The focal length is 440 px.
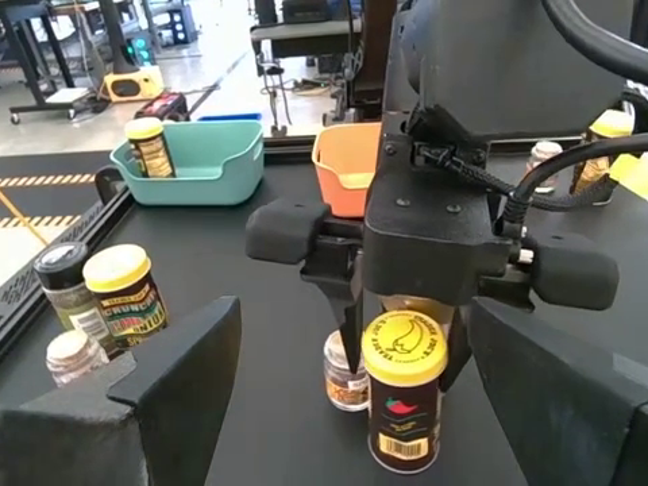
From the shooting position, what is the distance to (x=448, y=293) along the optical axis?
0.18m

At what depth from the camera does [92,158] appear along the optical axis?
3.02 meters

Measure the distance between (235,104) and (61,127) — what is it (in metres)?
1.54

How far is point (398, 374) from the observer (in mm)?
244

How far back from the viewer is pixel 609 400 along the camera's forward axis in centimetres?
6.2

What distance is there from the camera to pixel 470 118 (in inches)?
5.47

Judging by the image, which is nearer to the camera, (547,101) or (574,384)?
(574,384)

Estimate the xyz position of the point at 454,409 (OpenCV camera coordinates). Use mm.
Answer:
(101, 129, 339)

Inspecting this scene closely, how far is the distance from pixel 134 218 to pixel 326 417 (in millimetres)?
427

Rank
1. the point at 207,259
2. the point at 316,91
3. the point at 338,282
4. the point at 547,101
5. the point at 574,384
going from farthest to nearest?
the point at 316,91, the point at 207,259, the point at 338,282, the point at 547,101, the point at 574,384

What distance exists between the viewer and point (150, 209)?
0.64 metres

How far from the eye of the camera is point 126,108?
12.829ft

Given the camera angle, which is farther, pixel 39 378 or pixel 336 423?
pixel 39 378

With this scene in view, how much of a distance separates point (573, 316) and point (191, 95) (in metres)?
3.66

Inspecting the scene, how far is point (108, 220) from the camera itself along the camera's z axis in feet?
1.96

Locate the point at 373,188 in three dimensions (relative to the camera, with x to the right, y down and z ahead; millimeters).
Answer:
(22, -25, 202)

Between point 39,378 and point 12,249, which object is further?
point 12,249

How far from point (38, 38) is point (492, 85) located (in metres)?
4.99

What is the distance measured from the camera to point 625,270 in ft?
1.50

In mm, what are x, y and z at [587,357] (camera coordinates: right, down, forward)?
(44, 19, 73)

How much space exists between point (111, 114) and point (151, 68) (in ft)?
1.79

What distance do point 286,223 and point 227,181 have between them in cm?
37.8

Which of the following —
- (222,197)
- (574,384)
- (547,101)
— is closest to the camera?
(574,384)
